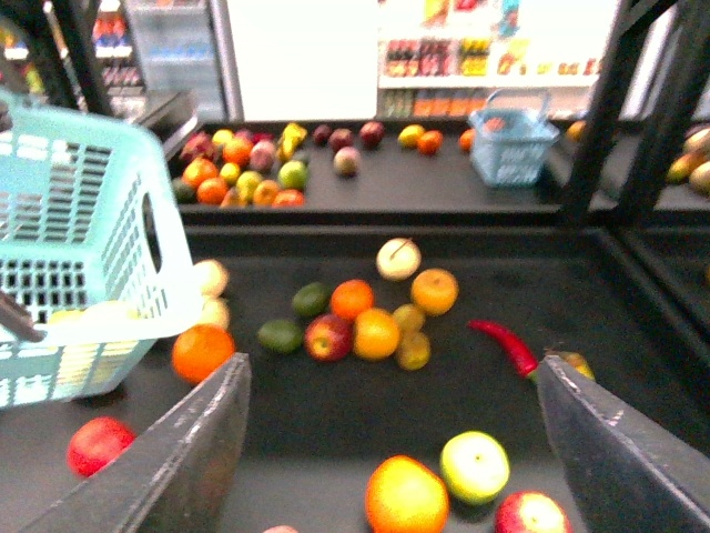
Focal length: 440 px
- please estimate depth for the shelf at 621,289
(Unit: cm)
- roughly 87.5 cm
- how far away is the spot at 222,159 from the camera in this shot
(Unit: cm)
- roughly 153.7 cm
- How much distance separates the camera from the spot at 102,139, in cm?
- roughly 48.9 cm
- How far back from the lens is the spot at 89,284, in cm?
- roughly 55.9 cm
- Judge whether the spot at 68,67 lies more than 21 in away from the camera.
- yes
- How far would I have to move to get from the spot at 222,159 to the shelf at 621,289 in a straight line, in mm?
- roughly 1269 mm
